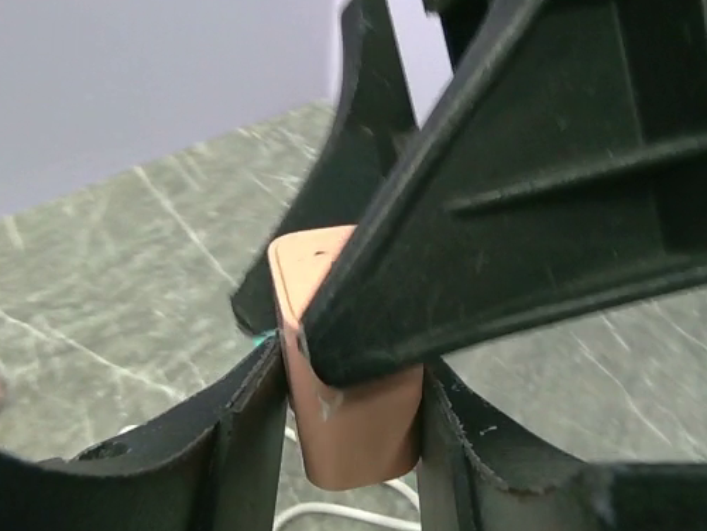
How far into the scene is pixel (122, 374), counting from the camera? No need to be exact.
approximately 0.43 m
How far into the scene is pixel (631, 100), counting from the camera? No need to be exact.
approximately 0.10 m
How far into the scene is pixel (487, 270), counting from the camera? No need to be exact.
approximately 0.09 m
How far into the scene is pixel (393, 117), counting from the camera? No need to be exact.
approximately 0.18 m
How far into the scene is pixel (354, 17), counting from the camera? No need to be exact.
approximately 0.19 m
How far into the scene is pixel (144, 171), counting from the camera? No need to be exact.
approximately 0.66 m
